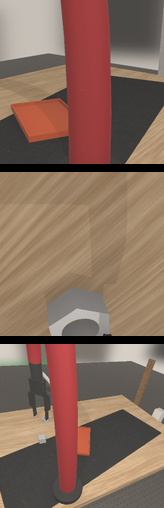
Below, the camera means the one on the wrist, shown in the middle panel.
<question>Along the viewing direction, how far away is the nut seen at <75, 310> (cm)? Number only.</question>
<answer>11.2</answer>
<question>Is it the case that point <150, 278> lies farther from the camera than point <53, 249>?</question>
<answer>yes</answer>
<question>Any idea how far the nut seen at <75, 310> is from point <72, 180> (cm)? Number only.</question>
<answer>6.1</answer>
<question>How far do you reckon point <110, 301> is from point <150, 278> (cm)? Number only.</question>
<answer>2.8</answer>
